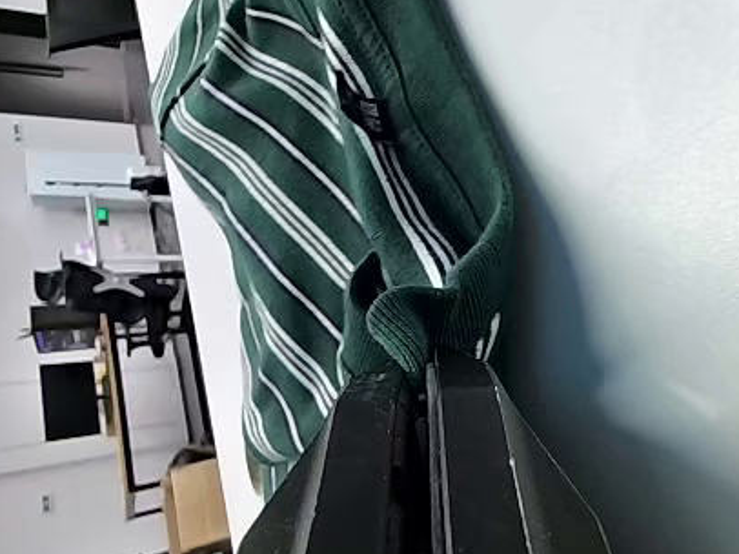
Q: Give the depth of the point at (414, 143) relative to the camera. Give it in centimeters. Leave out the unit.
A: 12.7
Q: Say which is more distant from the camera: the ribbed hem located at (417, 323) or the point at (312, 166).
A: point at (312, 166)
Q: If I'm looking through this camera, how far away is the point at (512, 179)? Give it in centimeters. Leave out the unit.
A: 11.9
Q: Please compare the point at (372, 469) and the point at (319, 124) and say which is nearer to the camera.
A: point at (372, 469)
